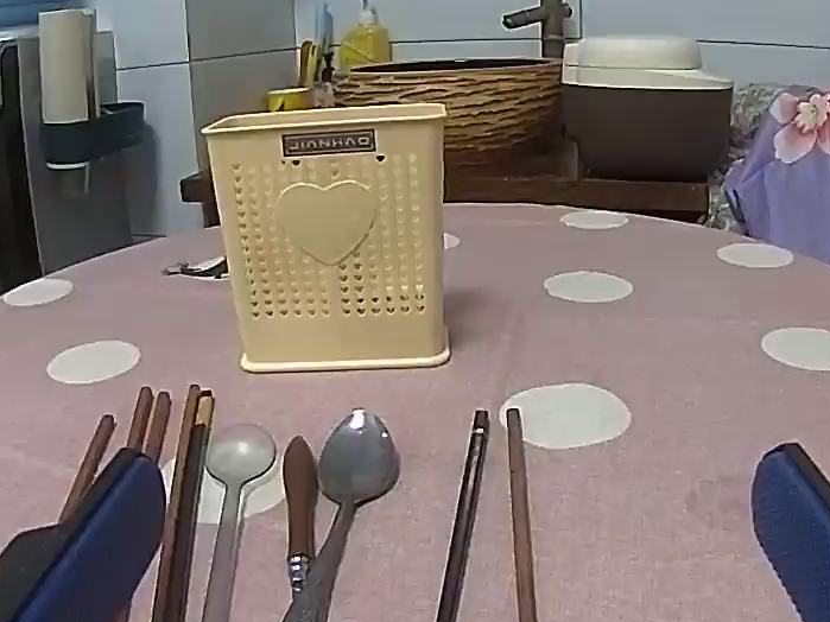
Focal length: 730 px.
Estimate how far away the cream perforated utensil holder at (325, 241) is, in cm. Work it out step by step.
True size ~ 13.1 cm
Edges: (225, 243), (441, 234)
Apparent size = sqrt((441 - 225)**2 + (243 - 234)**2) = 216 px
Distance = focal length * true size / apparent size = 730 * 13.1 / 216 = 44.3 cm
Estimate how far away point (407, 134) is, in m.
0.411
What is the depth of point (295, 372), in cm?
45.2
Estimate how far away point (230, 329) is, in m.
0.521
